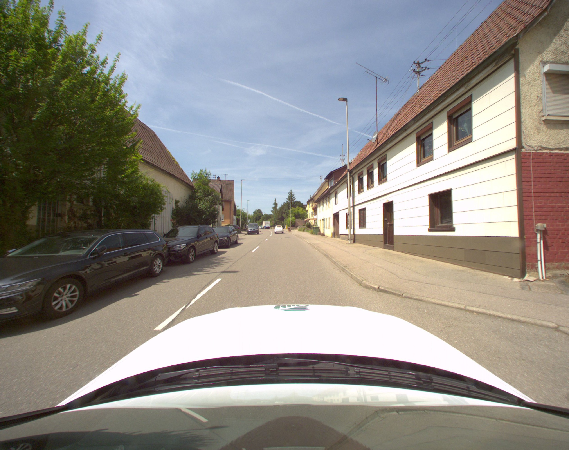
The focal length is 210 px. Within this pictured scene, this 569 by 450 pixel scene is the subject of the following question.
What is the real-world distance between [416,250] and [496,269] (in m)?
2.97

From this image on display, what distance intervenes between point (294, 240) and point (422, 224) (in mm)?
12799

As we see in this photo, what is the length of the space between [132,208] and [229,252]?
5214 millimetres

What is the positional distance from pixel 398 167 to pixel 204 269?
360 inches

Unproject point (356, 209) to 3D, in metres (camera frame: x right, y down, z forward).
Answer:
(4.64, -0.99, 14.47)

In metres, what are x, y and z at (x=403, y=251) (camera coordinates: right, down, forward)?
(4.87, 1.15, 9.03)

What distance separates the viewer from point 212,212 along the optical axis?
68.3 feet

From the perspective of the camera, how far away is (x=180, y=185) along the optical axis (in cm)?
1934

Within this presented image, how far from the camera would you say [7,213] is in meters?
5.55

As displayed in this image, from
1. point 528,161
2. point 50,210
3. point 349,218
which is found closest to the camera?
point 528,161

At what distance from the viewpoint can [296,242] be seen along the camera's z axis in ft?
58.0

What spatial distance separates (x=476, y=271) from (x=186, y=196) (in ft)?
71.4

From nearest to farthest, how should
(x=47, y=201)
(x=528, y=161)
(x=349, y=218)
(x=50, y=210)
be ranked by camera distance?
(x=528, y=161), (x=47, y=201), (x=50, y=210), (x=349, y=218)

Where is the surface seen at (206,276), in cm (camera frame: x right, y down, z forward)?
(-243, 155, 631)

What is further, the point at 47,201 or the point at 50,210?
the point at 50,210

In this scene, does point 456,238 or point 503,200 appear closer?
point 503,200

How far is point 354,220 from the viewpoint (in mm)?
14841

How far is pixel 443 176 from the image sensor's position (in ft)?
22.6

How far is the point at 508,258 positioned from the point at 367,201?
8053 mm

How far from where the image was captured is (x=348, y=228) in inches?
569

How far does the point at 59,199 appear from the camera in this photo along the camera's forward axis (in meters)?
6.48

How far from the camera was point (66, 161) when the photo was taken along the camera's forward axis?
6416mm

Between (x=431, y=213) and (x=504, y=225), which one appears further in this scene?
(x=431, y=213)
